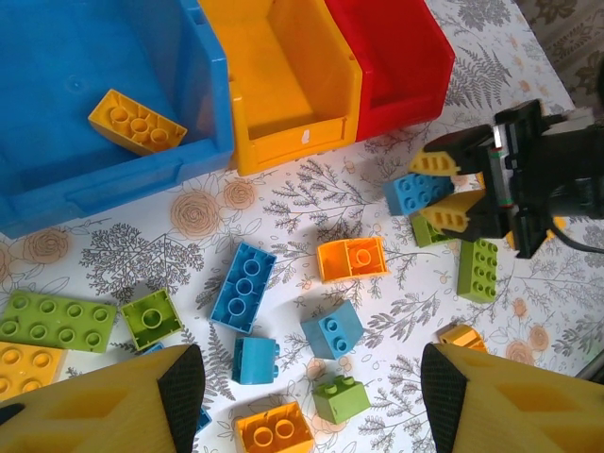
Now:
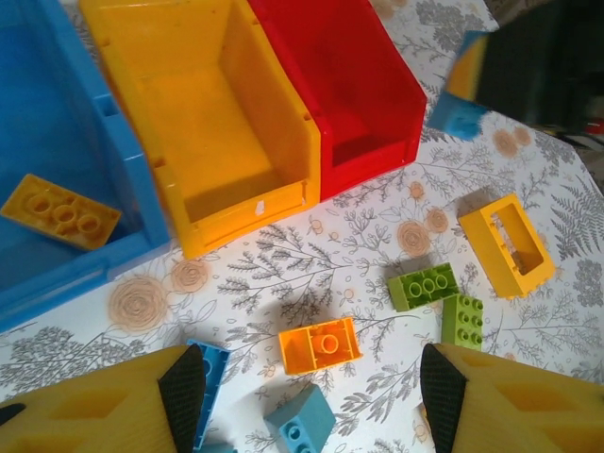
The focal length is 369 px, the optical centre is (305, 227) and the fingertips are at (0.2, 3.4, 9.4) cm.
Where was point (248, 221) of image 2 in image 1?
[295, 147]
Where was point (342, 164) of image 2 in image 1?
[378, 107]
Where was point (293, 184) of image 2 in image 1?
[334, 119]
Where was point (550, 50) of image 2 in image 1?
out of view
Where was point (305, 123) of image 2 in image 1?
[349, 62]
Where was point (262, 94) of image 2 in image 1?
[309, 41]
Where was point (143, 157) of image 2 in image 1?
[226, 62]
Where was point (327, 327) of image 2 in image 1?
[362, 243]
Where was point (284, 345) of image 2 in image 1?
[322, 257]
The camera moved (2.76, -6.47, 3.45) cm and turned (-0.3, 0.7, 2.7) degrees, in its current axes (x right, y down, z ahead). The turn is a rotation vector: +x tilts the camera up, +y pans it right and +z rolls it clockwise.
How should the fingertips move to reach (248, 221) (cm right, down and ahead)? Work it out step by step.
In image 1: (295, 147)
Lens distortion: small
Corrected for the turn = (295, 147) rotated by (0.3, -0.7, -2.7) degrees = (287, 146)
Parallax in y = 146 - 221 = -75 px
Pixels from centre = 146 - 227 = -81 px
Depth = (focal length * move down - pixels from centre * move ahead) / parallax = (369 * (-6.47) - (-81) * 3.45) / (-75) = (-2387.43 - (-279.45)) / (-75) = -2107.98 / (-75) = 28.1 cm
Right of the camera = (x - centre x) * depth / focal length = (248 - 305) * 28.1 / 369 = -4.3 cm
Down from the camera = (y - centre y) * depth / focal length = (221 - 227) * 28.1 / 369 = -0.5 cm
From the fingertips = (right, down, depth) - fingertips = (-4.3, -0.5, 28.1) - (0.2, 3.4, 9.4) = (-4.5, -3.9, 18.7) cm
Between the fingers? no
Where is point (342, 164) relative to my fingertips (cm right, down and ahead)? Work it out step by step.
In image 1: (378, 107)
Lens distortion: small
Corrected for the turn = (378, 107) rotated by (0.3, -0.7, -2.7) degrees = (368, 102)
Parallax in y = 102 - 164 = -62 px
Pixels from centre = 102 - 227 = -125 px
Depth = (focal length * move down - pixels from centre * move ahead) / parallax = (369 * (-6.47) - (-125) * 3.45) / (-62) = (-2387.43 - (-431.25)) / (-62) = -1956.18 / (-62) = 31.6 cm
Right of the camera = (x - centre x) * depth / focal length = (342 - 305) * 31.6 / 369 = 3.2 cm
Down from the camera = (y - centre y) * depth / focal length = (164 - 227) * 31.6 / 369 = -5.4 cm
From the fingertips = (right, down, depth) - fingertips = (3.2, -5.4, 31.6) - (0.2, 3.4, 9.4) = (3.0, -8.8, 22.2) cm
Between the fingers? no
